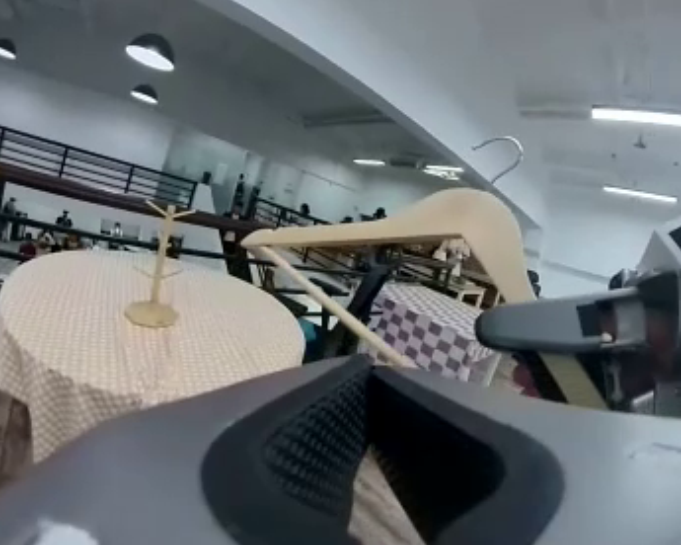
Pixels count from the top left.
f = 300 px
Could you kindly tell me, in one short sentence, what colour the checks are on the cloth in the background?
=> The checks are purple and white.
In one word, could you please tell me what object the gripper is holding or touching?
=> Hanger
Which is farther from the spot the photo was taken from, the small wooden coat rack at column 151, row 312 or the spot at column 172, row 186?
=> spot at column 172, row 186
Estimate how far from the lens the spot at column 541, row 6 is. (Unit: m) Just the number.
=> 1.82
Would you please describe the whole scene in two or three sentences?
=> A wooden clothes hanger with a metal hook is seen close up by dark gripper parts in a large indoor hall. To the left, a small wooden stand with branching pegs sits on a round table covered by a patterned cloth. Behind them are dark railings, people in the distance, and ceiling lights overhead.
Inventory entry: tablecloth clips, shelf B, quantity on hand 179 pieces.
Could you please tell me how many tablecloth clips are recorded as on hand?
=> 179 pieces
